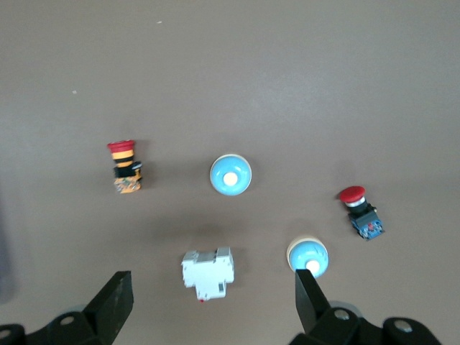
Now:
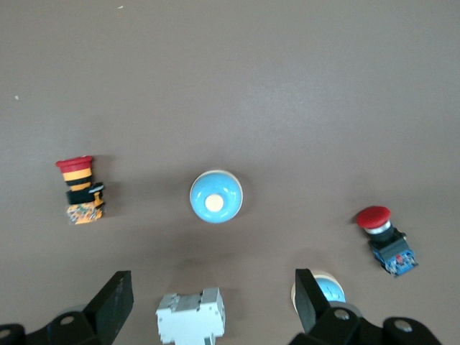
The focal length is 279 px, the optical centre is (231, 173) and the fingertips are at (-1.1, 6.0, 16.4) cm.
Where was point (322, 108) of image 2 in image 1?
[316, 107]
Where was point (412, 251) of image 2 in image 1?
[380, 220]
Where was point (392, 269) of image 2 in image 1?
[364, 234]
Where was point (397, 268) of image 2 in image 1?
[368, 233]
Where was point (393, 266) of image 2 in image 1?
[365, 232]
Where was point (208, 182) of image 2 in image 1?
[225, 163]
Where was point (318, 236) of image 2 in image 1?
[309, 208]
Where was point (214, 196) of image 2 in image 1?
[229, 174]
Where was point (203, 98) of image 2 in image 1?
[222, 97]
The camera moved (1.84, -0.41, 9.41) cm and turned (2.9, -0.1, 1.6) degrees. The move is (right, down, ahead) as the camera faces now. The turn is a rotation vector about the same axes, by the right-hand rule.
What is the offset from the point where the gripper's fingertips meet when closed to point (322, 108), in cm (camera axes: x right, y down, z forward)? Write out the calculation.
Match in image 1: (316, 107)
Lens distortion: small, but the point shifts too little to triangulate reliably
Depth by eye ≈ 32.9 cm
Right of the camera ≈ 10.8 cm
Down from the camera ≈ -7.8 cm
Offset = (right, down, depth) - fingertips = (10.8, -7.8, 32.9) - (-1.1, 6.0, 16.4) = (11.9, -13.8, 16.5) cm
Would closing now pinch that exact spot? no
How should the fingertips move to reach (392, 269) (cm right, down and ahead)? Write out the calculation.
Match in image 1: (364, 234)
Lens distortion: small
Corrected for the turn = (364, 234) rotated by (-2.9, 0.1, -1.6) degrees = (368, 245)
Parallax in x = 368 - 392 = -24 px
Pixels from centre = 368 - 231 = 137 px
Depth = (focal length · move right - pixels from centre · move ahead) / parallax = (279 · 1.84 - 137 · 9.41) / (-24) = (513.36 - 1289.17) / (-24) = -775.81 / (-24) = 32.3 cm
Right of the camera ≈ 18.8 cm
Down from the camera ≈ 11.3 cm
Offset = (right, down, depth) - fingertips = (18.8, 11.3, 32.3) - (-1.1, 6.0, 16.4) = (19.9, 5.3, 15.9) cm
Would closing now pinch that exact spot? no
